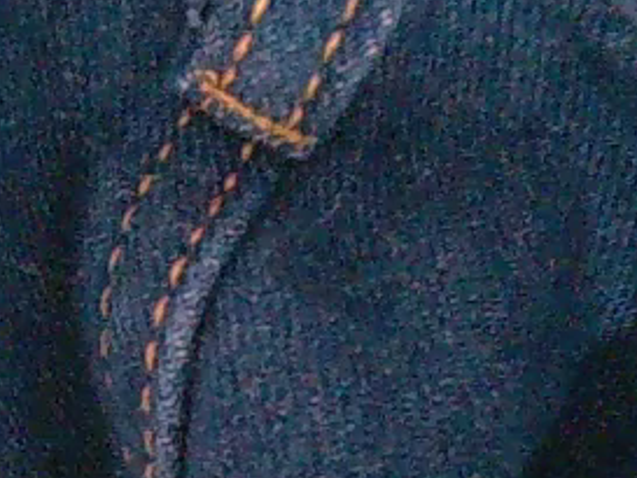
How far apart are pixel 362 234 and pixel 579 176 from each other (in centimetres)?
1.9

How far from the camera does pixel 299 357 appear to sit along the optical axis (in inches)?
2.85

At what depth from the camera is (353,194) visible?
7.7 cm

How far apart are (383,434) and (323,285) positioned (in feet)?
0.042

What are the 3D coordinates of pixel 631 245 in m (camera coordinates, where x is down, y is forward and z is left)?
(0.001, 0.080, -0.026)

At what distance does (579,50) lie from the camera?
7.8 centimetres

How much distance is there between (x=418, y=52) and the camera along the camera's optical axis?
0.253 ft

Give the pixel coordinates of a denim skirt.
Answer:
(458, 434)

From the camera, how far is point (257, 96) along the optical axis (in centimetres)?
7.5

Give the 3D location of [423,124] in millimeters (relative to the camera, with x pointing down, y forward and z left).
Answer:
(-9, 78, -8)

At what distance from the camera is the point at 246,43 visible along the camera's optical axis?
7.5cm

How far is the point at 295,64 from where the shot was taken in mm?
76

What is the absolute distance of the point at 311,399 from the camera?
0.233 feet
